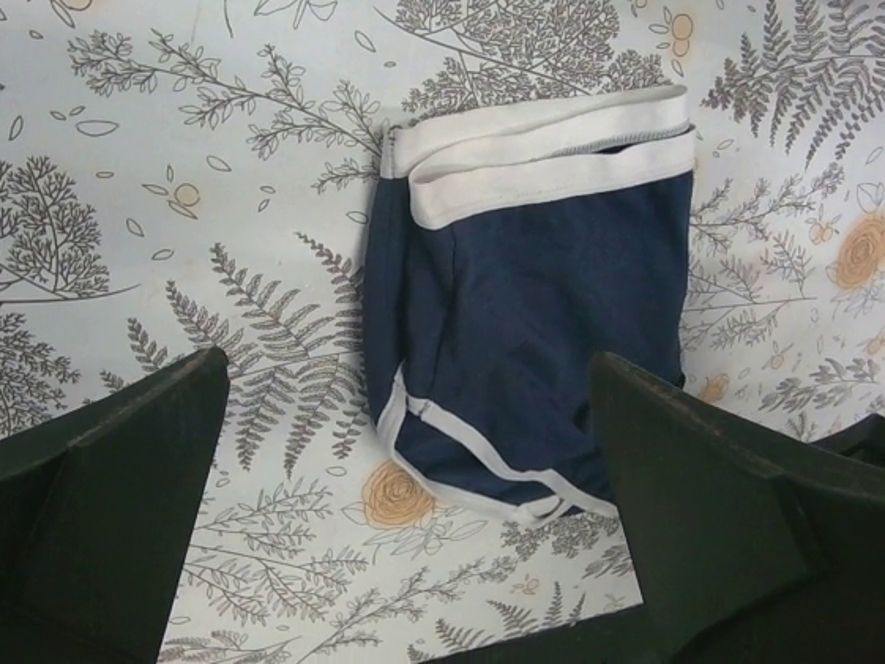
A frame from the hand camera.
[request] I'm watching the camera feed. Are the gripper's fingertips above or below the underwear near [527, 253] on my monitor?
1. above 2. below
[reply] 2
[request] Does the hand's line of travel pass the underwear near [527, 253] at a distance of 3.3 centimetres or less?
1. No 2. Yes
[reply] 1
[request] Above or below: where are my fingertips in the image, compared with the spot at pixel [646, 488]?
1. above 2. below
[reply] 1
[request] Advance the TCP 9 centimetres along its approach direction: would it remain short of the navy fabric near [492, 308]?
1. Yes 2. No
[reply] 2
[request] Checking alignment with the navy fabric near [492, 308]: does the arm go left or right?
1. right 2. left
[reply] 1
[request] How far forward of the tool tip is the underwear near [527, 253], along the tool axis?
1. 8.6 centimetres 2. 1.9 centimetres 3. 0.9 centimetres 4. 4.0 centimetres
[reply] 1
